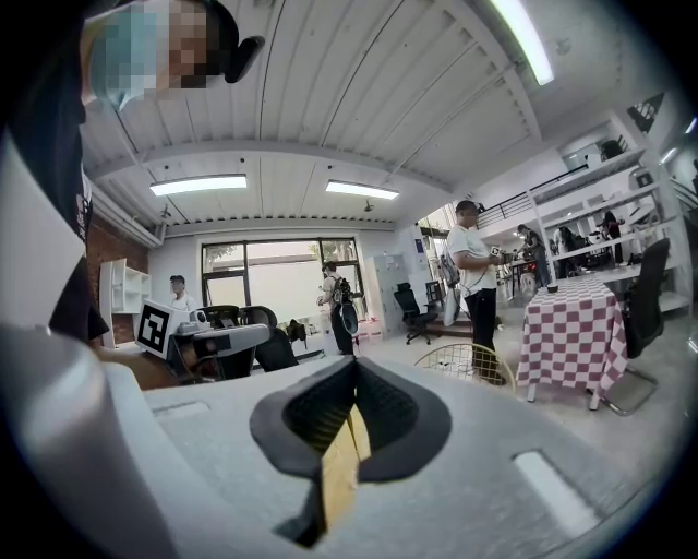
[INFO] the point at (280,318) z-depth: 331 cm
[INFO] the point at (207,292) depth: 278 cm
[INFO] depth reading for the point at (208,316): 63 cm
[INFO] the point at (207,292) → the point at (273,310) length: 147 cm
[INFO] the point at (296,233) range from camera: 357 cm
[INFO] the point at (296,233) ↔ the point at (208,316) distance: 321 cm
[INFO] the point at (273,310) observed depth: 327 cm
[INFO] camera-to-point at (211,272) distance: 287 cm
